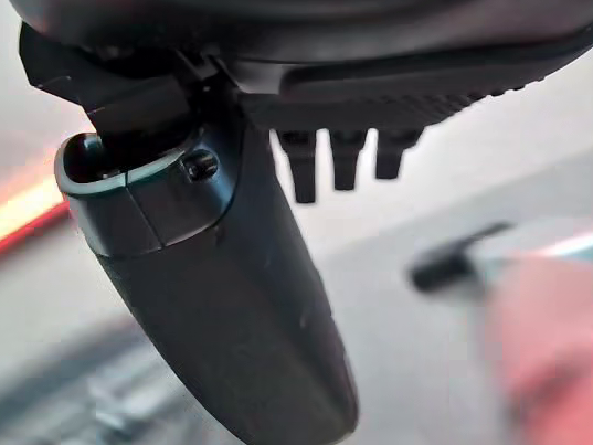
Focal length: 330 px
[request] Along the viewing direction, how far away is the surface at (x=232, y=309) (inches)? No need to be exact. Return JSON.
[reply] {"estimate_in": 3}
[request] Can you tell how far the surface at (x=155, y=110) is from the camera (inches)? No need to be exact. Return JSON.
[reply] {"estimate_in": 2}
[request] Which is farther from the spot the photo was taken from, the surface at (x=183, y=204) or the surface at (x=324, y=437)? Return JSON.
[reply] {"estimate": "surface at (x=324, y=437)"}
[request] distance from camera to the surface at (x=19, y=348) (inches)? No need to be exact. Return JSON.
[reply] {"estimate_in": 33}
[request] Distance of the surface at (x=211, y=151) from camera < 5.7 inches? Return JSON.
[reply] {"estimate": true}
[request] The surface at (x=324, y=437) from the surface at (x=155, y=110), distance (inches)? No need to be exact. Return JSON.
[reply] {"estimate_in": 4}
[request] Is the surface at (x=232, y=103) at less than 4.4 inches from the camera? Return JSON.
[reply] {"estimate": true}
